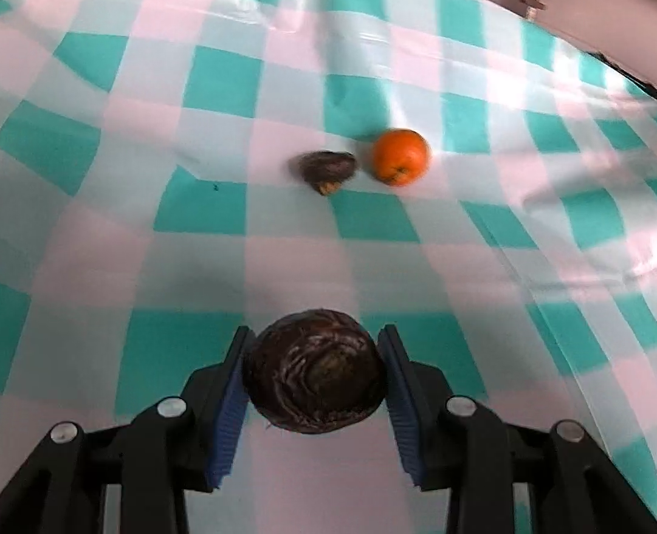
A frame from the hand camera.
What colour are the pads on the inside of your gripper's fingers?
Blue

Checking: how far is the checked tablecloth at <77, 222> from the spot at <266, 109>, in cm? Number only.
16.6

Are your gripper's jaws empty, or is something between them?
There is a round object between the jaws.

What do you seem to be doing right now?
I seem to be picking up or setting down an item with my gripper.

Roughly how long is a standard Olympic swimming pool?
50 metres

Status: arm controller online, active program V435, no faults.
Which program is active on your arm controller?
V435

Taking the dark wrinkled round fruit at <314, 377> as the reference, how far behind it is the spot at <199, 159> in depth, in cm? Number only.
14.7

